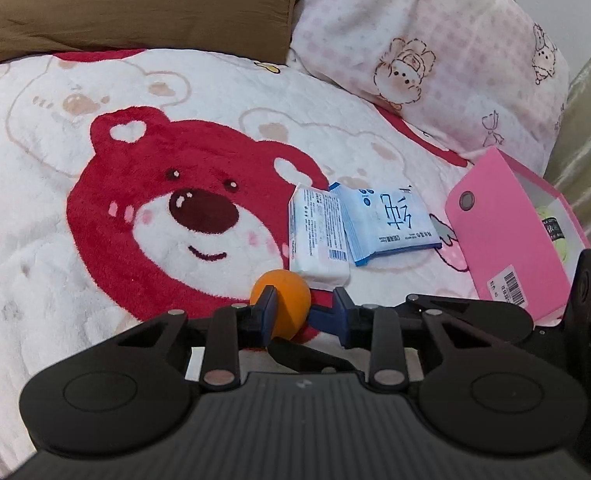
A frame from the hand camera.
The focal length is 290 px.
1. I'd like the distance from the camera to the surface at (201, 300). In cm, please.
about 17.5 cm
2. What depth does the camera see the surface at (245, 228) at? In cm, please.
about 21.9 cm
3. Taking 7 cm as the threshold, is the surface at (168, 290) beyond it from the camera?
yep
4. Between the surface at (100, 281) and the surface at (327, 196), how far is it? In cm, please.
about 19.1 cm
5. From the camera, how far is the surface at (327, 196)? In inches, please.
about 9.9 in
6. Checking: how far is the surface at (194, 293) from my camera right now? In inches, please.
about 6.9 in
